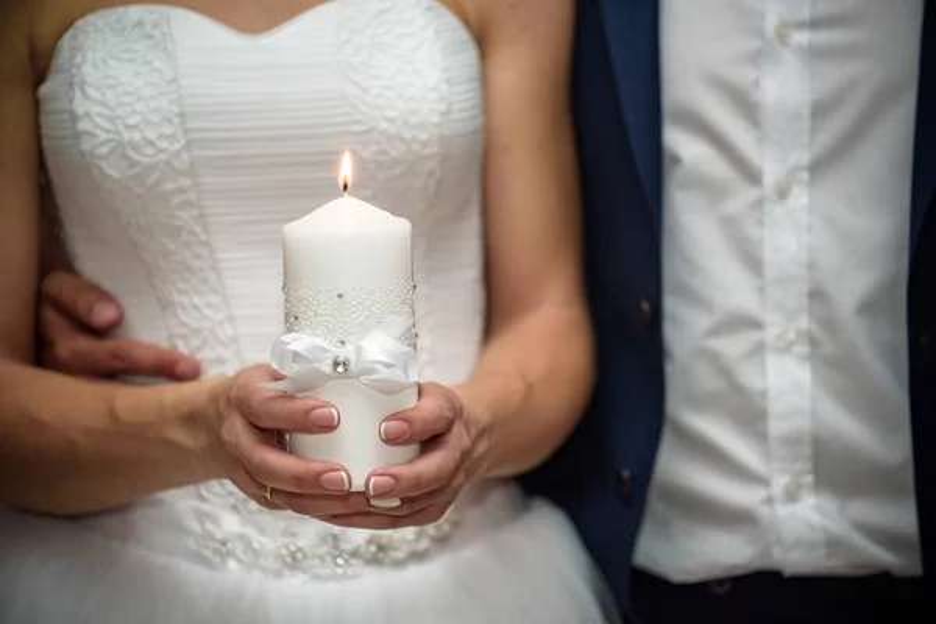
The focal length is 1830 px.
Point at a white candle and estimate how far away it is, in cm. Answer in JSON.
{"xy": [348, 308], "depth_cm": 98.9}
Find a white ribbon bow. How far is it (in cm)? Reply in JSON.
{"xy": [347, 361], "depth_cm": 98.7}
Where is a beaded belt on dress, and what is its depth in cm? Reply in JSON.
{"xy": [304, 546], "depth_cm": 121.0}
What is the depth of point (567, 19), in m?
1.287
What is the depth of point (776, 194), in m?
1.242
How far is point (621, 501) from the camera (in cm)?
128.9
